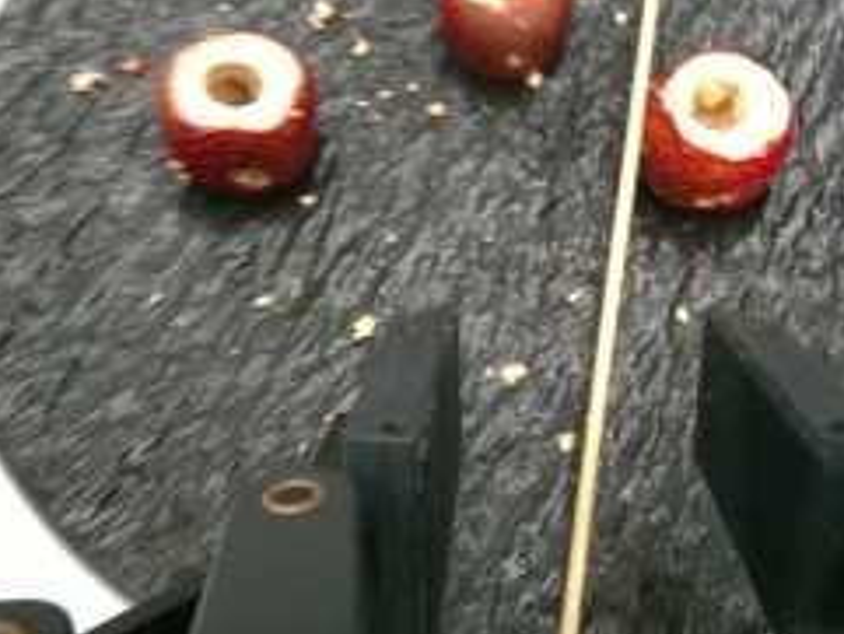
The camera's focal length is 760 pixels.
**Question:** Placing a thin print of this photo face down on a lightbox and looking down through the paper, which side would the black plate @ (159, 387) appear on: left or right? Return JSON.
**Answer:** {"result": "right"}

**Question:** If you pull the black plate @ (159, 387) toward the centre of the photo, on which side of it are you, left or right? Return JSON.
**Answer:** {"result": "right"}

